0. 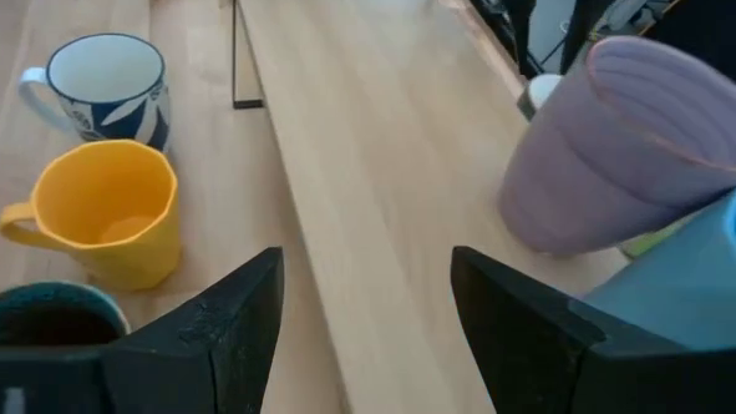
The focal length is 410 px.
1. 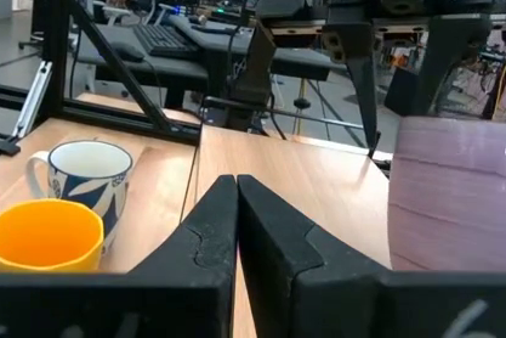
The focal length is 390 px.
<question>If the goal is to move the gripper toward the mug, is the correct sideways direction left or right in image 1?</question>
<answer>Left.</answer>
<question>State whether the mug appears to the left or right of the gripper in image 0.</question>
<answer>Left.</answer>
